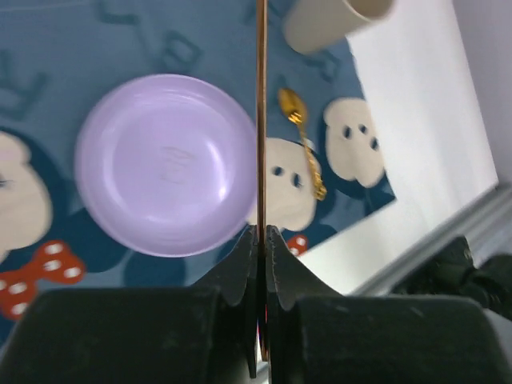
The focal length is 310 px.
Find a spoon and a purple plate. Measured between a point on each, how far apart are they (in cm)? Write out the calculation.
Spoon: pixel (294, 108), depth ≈ 43.1 cm
Purple plate: pixel (166, 155), depth ≈ 35.8 cm
Difference in the image plane ≈ 17.1 cm
Depth difference = 43.1 - 35.8 = 7.3 cm
Total distance = sqrt(difference in the image plane^2 + depth difference^2) = sqrt(17.1^2 + 7.3^2) = 18.6 cm
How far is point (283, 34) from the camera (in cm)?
42.7
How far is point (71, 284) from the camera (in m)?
0.32
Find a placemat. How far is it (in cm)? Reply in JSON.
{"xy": [68, 51], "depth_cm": 31.8}
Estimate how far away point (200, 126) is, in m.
0.37
